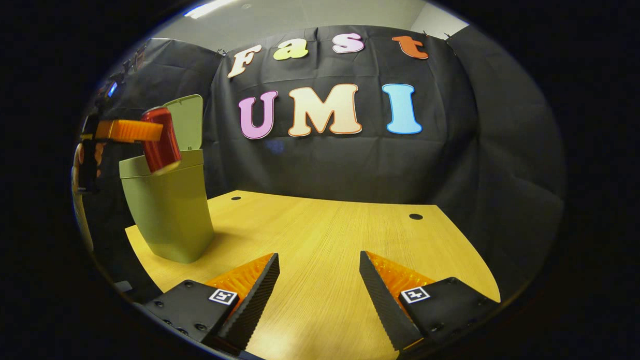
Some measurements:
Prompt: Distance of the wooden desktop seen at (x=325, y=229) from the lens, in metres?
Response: It's roughly 0.449 m from the lens.

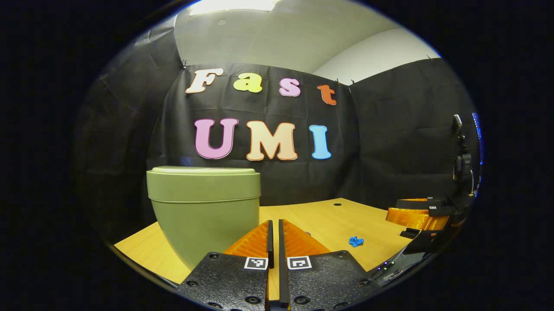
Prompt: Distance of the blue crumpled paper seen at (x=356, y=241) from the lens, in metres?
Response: It's roughly 0.296 m from the lens.

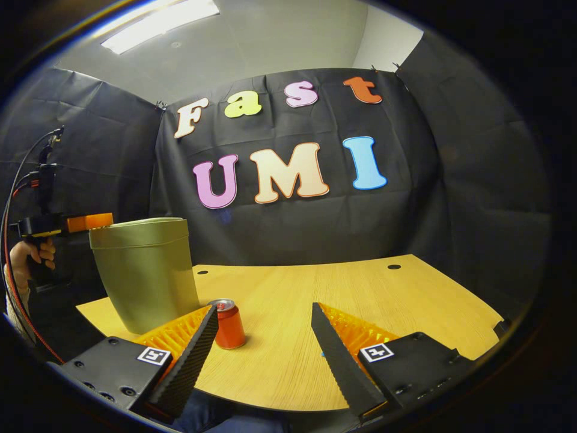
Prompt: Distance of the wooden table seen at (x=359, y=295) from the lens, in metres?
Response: It's roughly 0.458 m from the lens.

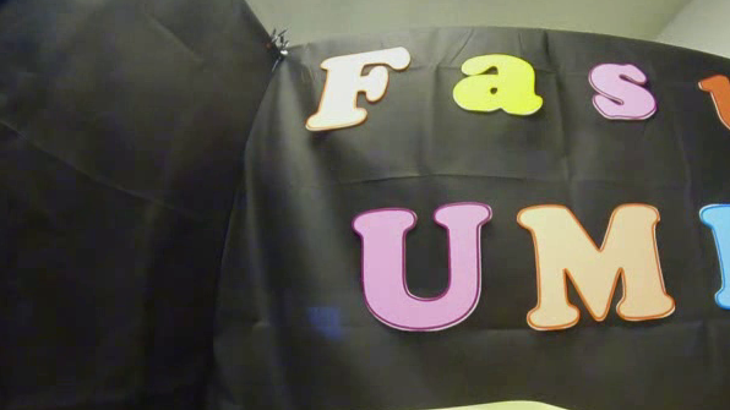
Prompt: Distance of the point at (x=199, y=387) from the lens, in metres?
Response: It's roughly 0.720 m from the lens.

